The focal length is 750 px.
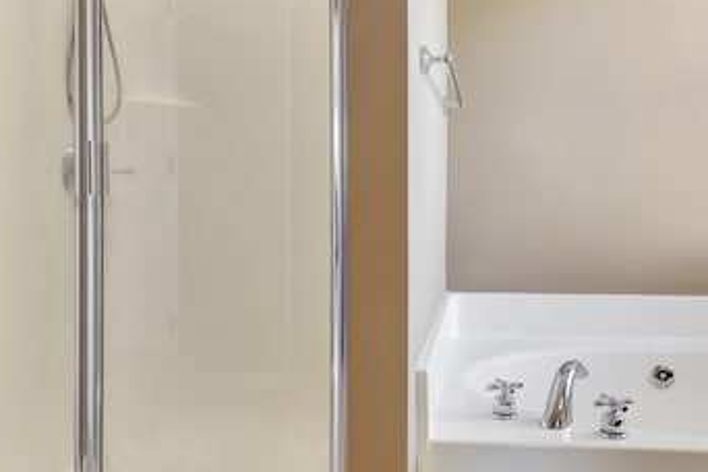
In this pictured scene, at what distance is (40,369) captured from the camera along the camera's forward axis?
2132mm

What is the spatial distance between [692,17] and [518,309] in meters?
1.17

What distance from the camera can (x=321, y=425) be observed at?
1988mm

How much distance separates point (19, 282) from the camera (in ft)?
7.02

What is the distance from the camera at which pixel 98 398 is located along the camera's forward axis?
2.07m

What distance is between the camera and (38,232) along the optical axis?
2.14 metres

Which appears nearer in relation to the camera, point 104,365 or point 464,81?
point 104,365

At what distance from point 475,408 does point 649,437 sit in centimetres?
42

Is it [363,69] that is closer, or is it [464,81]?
[363,69]

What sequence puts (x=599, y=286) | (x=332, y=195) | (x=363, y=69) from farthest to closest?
(x=599, y=286) → (x=332, y=195) → (x=363, y=69)

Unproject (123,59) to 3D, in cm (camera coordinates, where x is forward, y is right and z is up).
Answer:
(211, -61, 48)

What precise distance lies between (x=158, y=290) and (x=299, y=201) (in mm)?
482

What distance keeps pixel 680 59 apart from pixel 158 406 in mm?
2001

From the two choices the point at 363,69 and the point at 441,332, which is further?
the point at 441,332

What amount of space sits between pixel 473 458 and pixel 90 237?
1.15 m

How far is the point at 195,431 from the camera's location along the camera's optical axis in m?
2.16

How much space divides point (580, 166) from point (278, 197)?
3.61 feet

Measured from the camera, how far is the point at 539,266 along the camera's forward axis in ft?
8.50

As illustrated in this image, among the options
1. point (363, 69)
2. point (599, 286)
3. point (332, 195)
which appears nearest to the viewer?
point (363, 69)

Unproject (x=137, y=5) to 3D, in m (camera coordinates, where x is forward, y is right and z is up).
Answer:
(2.12, -0.58, 0.63)

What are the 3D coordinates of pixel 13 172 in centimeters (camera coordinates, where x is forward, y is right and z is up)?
(213, -90, 17)

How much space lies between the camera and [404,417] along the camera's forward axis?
1505 mm

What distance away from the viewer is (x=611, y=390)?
234 centimetres
